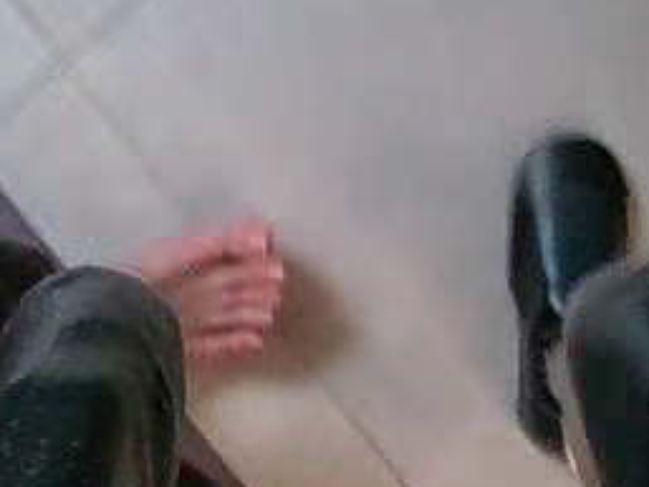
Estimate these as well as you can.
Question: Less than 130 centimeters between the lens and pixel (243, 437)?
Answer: yes

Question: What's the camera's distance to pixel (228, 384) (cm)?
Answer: 71.1

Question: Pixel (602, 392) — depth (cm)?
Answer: 9.3

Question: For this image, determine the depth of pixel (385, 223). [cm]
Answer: 69.0

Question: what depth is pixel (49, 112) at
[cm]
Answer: 70.8

